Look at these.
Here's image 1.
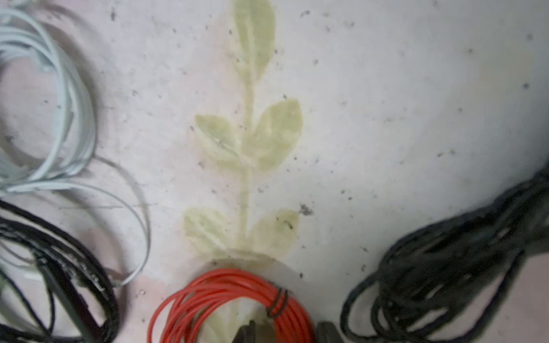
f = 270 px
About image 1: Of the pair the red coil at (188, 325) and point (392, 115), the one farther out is the red coil at (188, 325).
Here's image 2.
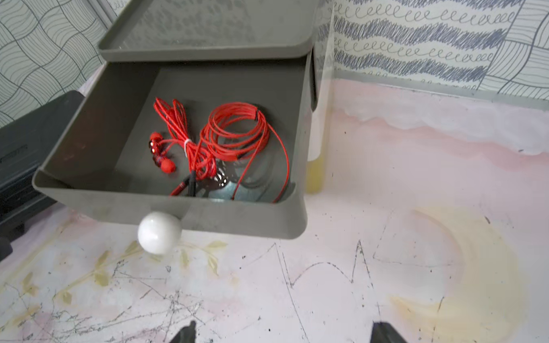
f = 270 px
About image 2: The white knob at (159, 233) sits 18.6 centimeters from the camera.
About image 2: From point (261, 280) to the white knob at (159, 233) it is 18.2 centimeters.
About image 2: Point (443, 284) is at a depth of 29.2 centimeters.
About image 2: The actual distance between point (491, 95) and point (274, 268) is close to 42.7 centimeters.
